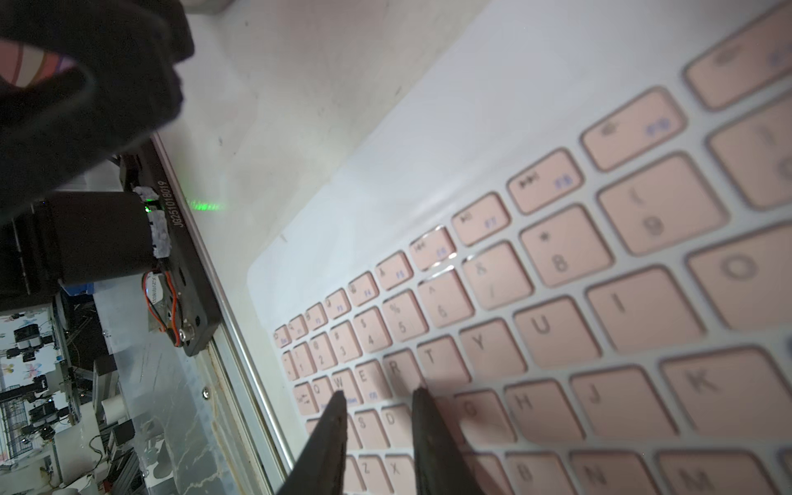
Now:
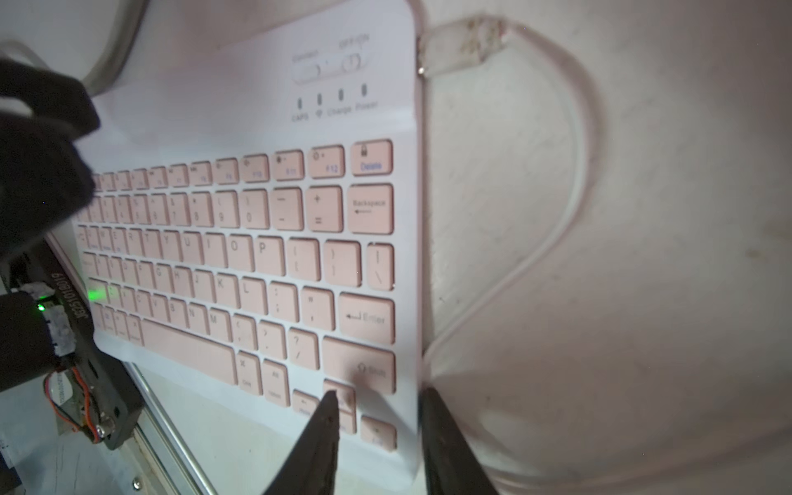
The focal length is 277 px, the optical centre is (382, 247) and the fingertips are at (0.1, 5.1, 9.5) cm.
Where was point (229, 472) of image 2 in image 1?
[296, 405]
